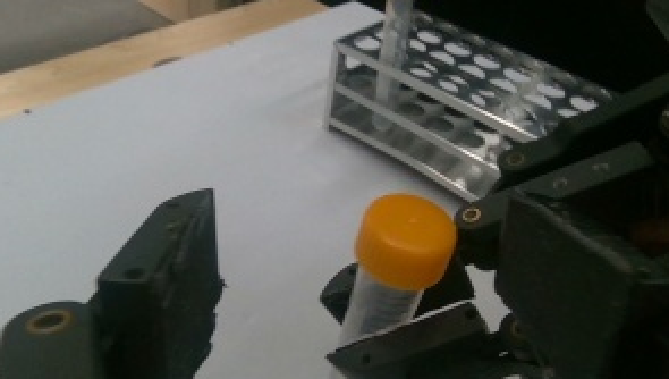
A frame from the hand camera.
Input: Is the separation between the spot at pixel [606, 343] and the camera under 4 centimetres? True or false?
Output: false
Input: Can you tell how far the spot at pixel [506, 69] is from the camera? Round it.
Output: approximately 35 centimetres
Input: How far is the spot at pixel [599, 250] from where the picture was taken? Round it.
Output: approximately 7 centimetres
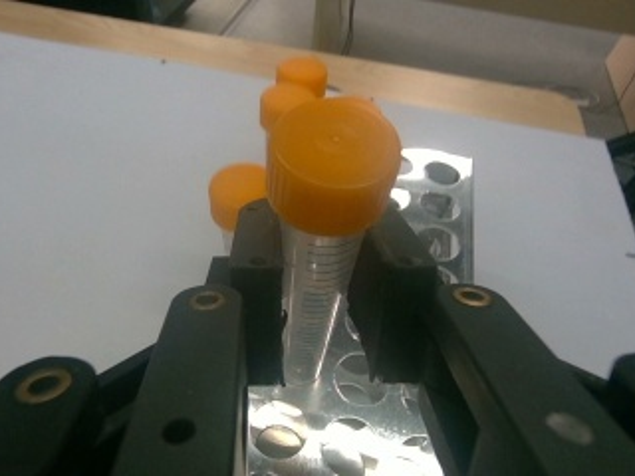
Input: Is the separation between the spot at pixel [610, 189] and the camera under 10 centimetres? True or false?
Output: false
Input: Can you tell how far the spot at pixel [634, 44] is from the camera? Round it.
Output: approximately 169 centimetres
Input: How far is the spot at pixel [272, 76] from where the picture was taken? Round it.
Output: approximately 44 centimetres
